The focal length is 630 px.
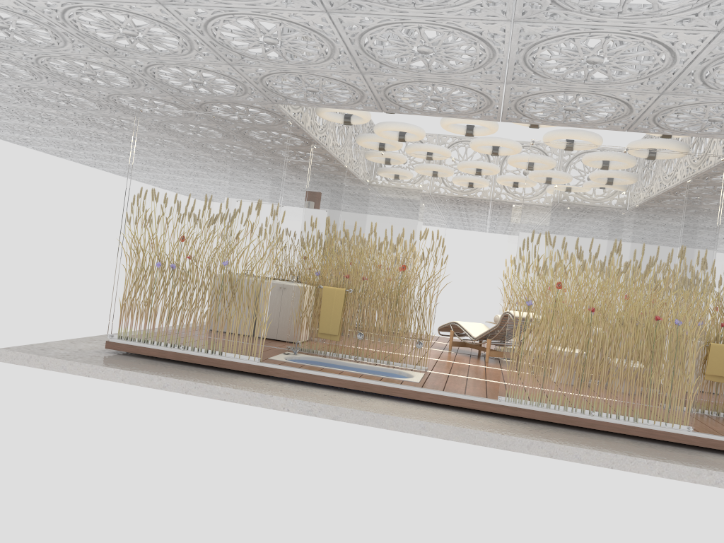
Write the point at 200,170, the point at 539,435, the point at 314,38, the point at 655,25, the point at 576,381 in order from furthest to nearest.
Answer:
1. the point at 200,170
2. the point at 576,381
3. the point at 539,435
4. the point at 314,38
5. the point at 655,25

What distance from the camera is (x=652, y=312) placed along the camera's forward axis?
5.95 m

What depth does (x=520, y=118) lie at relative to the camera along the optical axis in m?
6.17

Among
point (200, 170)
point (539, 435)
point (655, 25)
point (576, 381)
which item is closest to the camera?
point (655, 25)

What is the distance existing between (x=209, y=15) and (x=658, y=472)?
510 centimetres

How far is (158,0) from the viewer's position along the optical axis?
4350 mm

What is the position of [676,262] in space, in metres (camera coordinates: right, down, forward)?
(2.97, -0.08, 5.92)

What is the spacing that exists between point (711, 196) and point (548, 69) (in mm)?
2342

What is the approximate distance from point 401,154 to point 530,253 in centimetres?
230

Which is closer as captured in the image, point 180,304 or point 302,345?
point 180,304

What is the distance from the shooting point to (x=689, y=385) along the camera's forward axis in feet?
19.3

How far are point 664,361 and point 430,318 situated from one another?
8.63 ft

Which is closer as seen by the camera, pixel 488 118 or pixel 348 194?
pixel 488 118

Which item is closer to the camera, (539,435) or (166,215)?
(539,435)

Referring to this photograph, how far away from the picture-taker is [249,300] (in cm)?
670

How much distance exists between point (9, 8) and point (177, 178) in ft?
7.69

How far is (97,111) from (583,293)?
6635 millimetres

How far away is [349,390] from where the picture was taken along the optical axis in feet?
21.8

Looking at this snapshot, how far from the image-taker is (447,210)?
7.57 m

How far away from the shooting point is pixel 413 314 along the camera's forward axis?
7.62 m

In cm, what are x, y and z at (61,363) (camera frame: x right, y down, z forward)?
(-304, 93, 635)

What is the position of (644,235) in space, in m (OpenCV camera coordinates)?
(2.69, -0.35, 5.97)

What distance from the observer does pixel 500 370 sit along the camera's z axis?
335 inches
